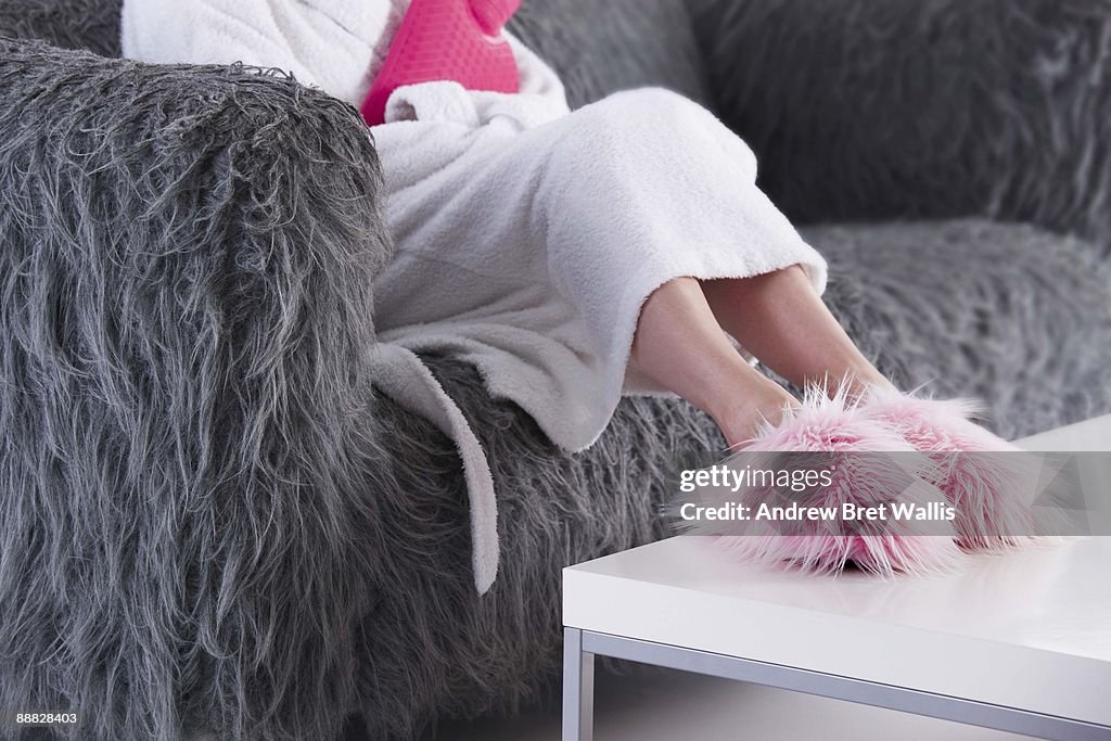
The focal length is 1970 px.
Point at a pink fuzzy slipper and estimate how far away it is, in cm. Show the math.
Position in the image: (845, 485)
Edge pixels: (741, 452), (959, 550)
Apparent span = sqrt((959 - 741)^2 + (550 - 452)^2) = 239 px
Physical span: about 22.0 cm
Distance = focal length * physical span / apparent span = 1970 * 22.0 / 239 = 181.3 cm
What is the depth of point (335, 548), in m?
1.992
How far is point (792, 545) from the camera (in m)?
1.804
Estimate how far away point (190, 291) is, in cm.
188.8
